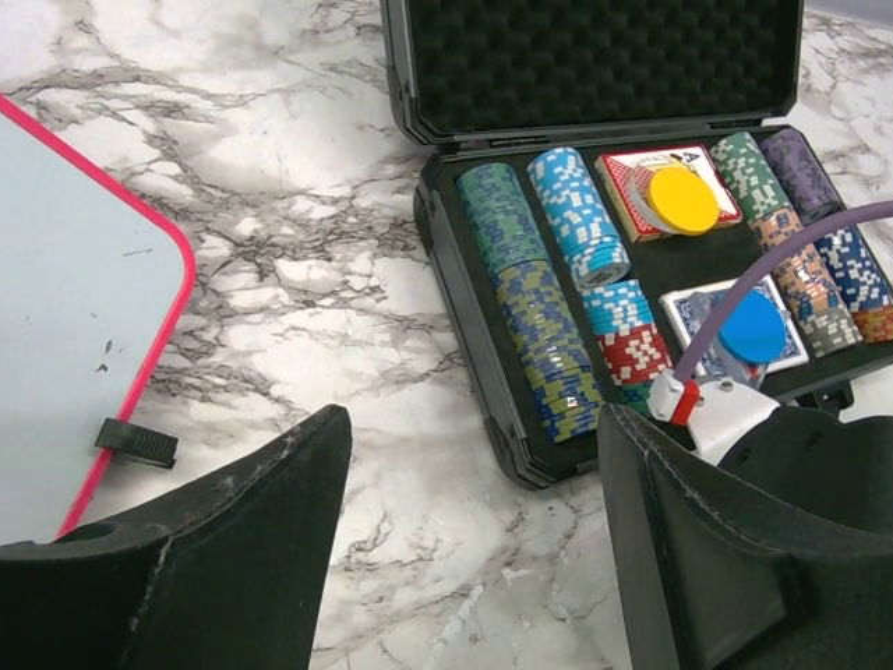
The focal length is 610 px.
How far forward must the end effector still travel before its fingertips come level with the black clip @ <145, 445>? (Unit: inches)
About 2 in along the axis.
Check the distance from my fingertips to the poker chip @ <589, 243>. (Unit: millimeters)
Looks like 234 mm.
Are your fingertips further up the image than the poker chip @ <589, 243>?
No.
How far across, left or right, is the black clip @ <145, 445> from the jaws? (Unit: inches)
6 in left, more or less.
